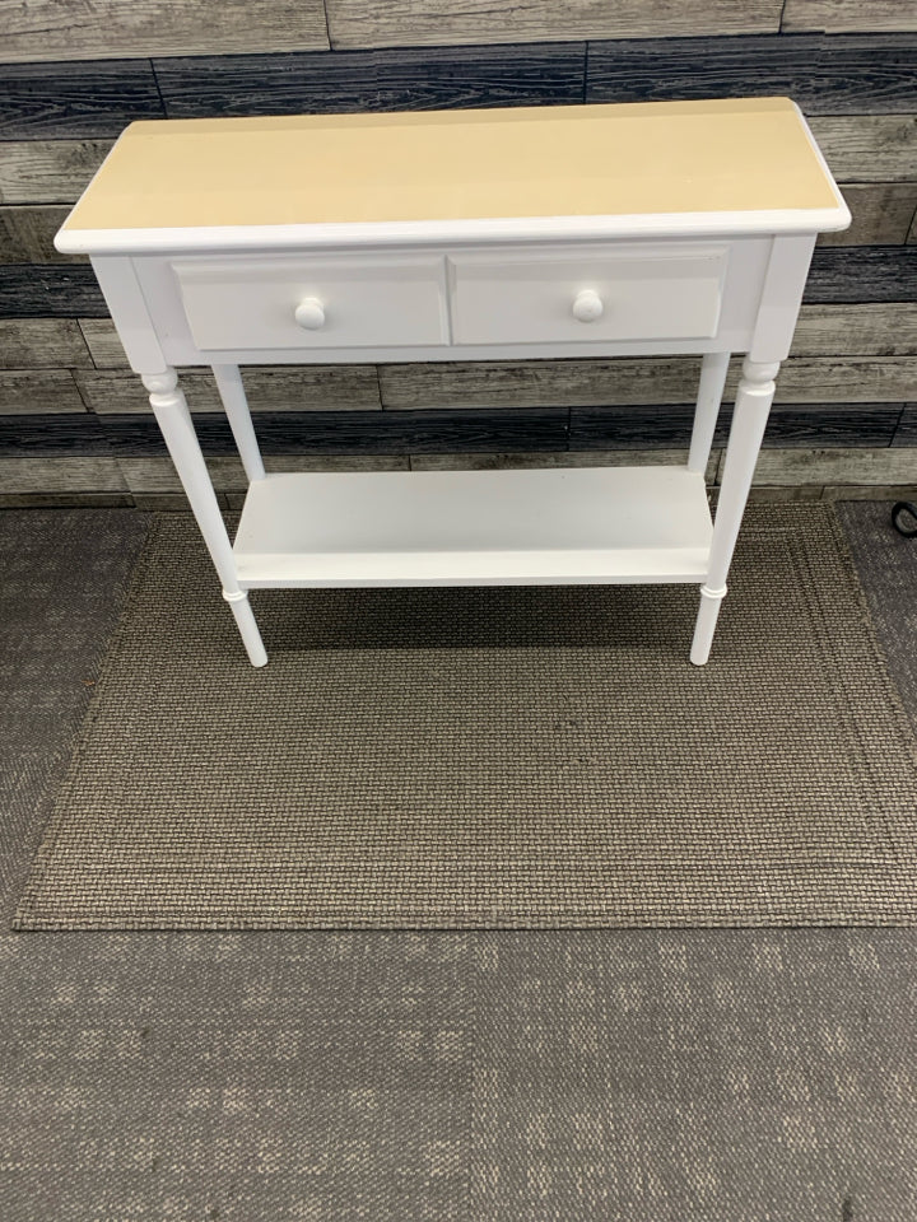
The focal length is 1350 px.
1. Camera-wise, the table leg at column 734, row 493 or point column 127, row 241, which is closer?
Point column 127, row 241
2. Point column 451, row 955 from the white shelf at column 474, row 527, distance?
1.8 feet
3. How far is the table leg at column 734, row 493 to the console table at column 464, row 295?
1.4 feet
4. From where the camera sits, does the white shelf at column 474, row 527 lie nearer than the console table at column 464, row 295? Write 1 for yes and 0 for no.
0
5. Work out how far point column 683, row 508 is from the camera's viewpoint.
6.0 feet
6. From the camera, how far is point column 451, row 955?
5.3 feet
7. So how far away from us is point column 275, row 69 in this picture?
5.5 feet
